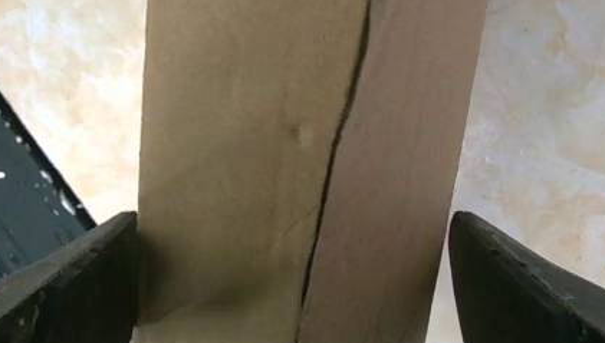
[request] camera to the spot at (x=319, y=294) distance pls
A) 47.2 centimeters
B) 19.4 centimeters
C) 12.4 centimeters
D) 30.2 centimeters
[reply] C
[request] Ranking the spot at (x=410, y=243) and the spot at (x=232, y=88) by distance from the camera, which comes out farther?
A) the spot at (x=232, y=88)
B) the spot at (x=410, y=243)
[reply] B
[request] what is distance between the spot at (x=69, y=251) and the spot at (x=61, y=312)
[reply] 2.0 centimeters.
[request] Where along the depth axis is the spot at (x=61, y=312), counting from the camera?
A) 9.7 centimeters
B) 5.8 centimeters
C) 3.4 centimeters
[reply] A
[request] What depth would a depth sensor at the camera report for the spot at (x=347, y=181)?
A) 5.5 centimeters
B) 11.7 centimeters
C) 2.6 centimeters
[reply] B
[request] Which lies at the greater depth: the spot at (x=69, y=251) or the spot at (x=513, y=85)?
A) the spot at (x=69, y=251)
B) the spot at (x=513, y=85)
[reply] B
